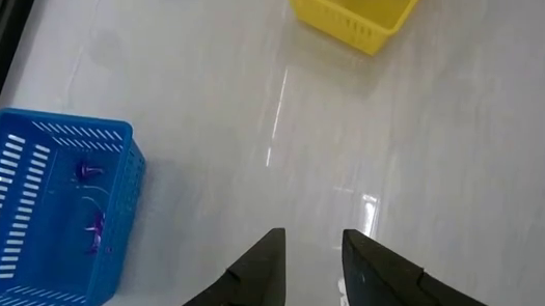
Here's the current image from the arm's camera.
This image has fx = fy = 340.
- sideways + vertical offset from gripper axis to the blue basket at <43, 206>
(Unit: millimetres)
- left 228 millimetres; down 66 millimetres
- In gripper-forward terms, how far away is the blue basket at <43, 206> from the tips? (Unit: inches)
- 7.0 inches
